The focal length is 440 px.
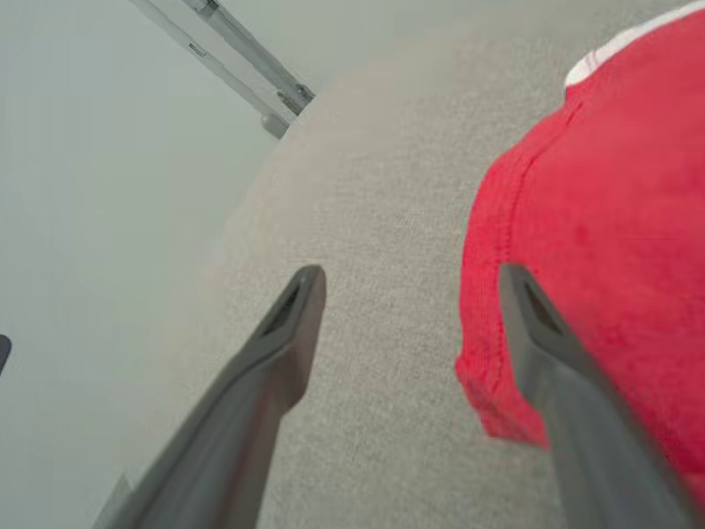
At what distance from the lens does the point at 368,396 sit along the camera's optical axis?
22.0cm

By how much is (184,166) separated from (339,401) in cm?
93.5

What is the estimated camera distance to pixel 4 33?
755 millimetres

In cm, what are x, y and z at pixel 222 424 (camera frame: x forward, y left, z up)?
(7.2, 2.0, -2.5)

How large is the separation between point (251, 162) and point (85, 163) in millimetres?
371

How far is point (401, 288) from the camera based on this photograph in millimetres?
242

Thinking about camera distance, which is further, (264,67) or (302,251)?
(264,67)

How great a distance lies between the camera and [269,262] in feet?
1.234

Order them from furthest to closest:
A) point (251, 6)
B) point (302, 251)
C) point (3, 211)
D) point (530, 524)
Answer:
point (251, 6) → point (3, 211) → point (302, 251) → point (530, 524)

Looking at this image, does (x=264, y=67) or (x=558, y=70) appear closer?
(x=558, y=70)

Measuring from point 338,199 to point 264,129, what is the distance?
33.61 inches

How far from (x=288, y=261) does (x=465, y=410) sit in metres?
0.204

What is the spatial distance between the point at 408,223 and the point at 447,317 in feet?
0.261

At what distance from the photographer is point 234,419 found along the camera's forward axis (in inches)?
2.89

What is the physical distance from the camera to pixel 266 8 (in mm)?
909

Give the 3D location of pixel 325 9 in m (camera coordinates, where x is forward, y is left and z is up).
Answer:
(0.824, 0.053, 0.493)

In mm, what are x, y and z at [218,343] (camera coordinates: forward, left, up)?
(363, 106, -62)

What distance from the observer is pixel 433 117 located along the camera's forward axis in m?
0.324

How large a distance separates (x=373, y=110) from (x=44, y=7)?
2.516 ft

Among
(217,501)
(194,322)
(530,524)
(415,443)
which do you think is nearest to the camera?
(217,501)

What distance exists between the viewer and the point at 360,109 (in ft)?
1.431

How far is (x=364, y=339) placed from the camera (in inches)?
9.54

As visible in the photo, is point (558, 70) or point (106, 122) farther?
point (106, 122)
